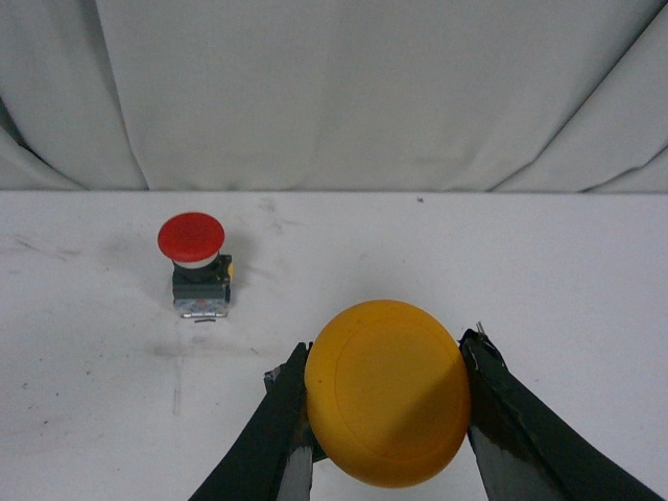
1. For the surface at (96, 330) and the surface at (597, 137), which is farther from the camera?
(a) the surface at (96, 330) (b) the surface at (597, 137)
b
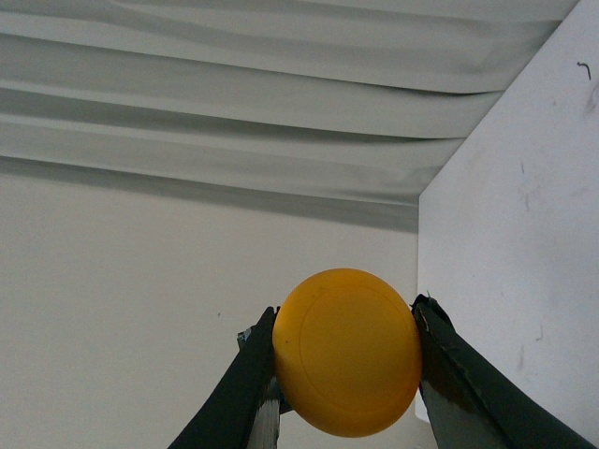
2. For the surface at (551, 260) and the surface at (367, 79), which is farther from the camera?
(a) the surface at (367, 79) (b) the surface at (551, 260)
a
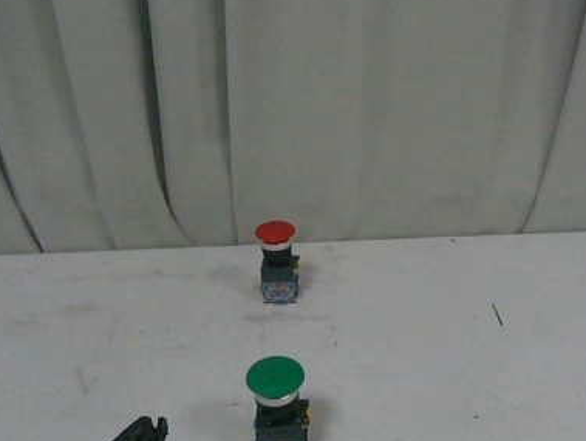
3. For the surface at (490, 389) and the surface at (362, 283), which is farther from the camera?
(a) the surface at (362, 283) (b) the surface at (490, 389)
a
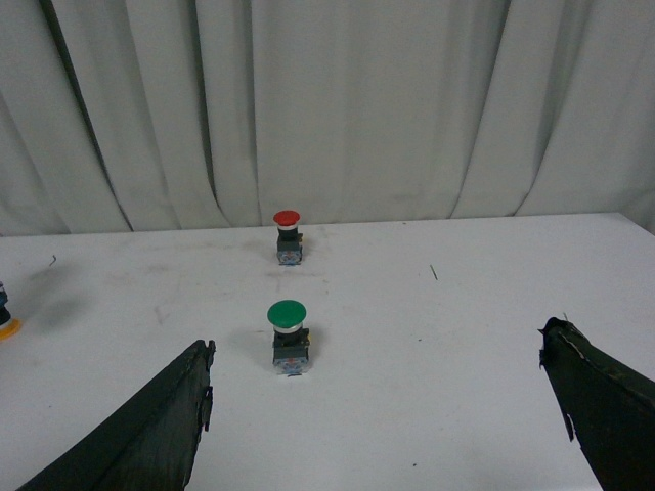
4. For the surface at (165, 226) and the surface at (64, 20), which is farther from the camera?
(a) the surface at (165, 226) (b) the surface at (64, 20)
a
